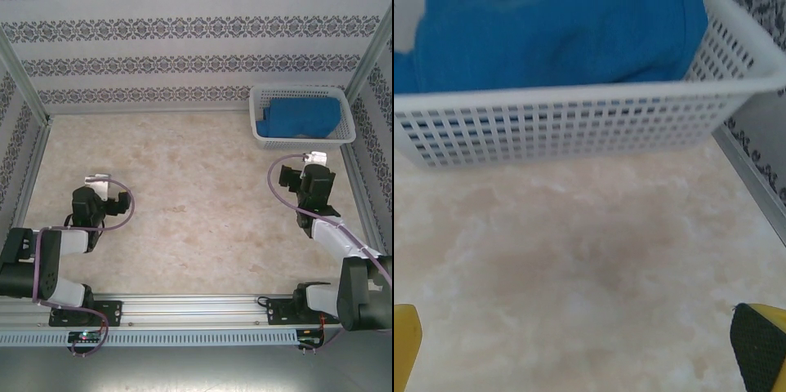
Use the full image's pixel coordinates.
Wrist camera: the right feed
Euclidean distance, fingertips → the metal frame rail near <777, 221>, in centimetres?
29.1 cm
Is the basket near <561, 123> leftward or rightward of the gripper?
Left
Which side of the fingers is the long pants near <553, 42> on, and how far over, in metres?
Left by 0.018 m
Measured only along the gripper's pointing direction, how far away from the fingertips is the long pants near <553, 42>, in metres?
0.212 m
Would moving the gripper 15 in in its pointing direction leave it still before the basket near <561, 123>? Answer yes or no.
No
